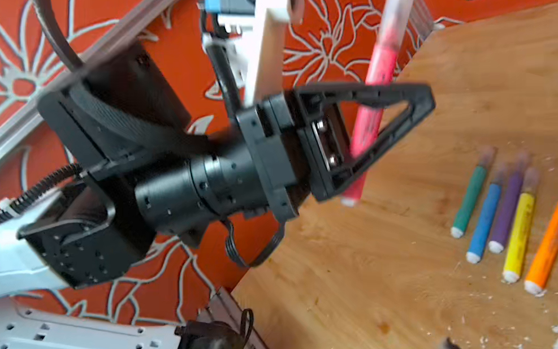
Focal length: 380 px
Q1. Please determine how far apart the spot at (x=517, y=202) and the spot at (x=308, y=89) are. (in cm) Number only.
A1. 32.5

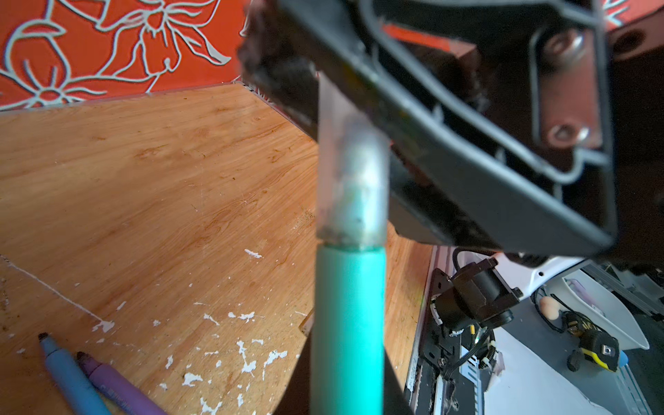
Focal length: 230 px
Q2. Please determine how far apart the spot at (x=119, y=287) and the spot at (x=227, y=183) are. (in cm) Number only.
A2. 21.5

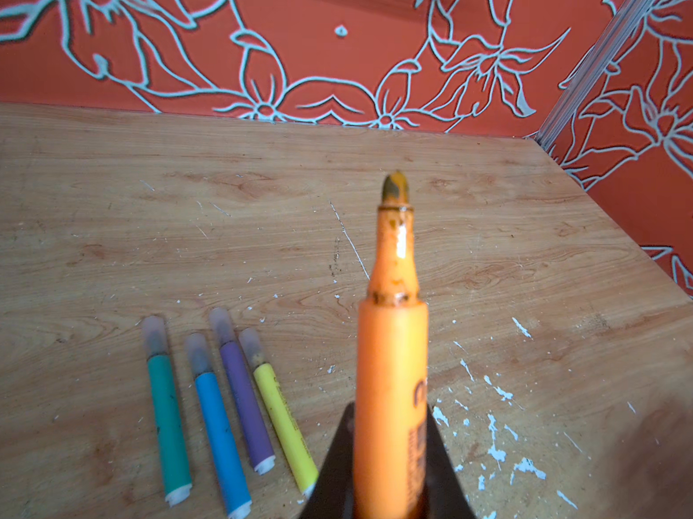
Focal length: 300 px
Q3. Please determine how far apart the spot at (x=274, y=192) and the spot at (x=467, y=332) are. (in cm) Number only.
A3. 29.9

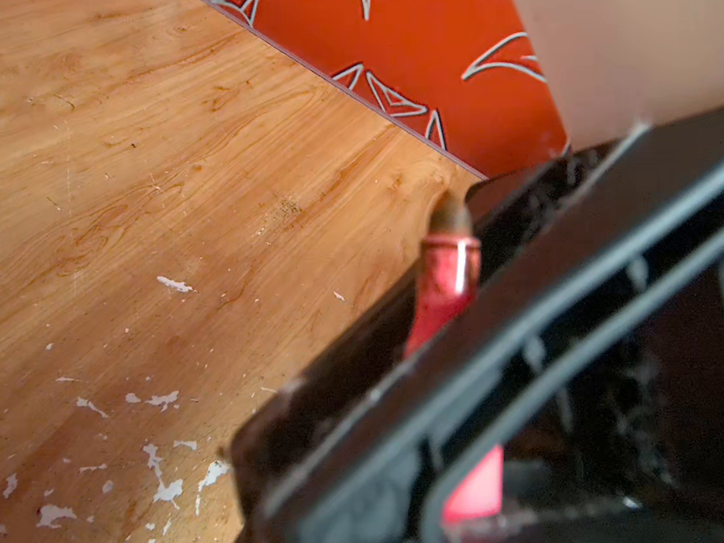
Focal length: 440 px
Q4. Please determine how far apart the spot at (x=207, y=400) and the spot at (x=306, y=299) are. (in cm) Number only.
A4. 11.6

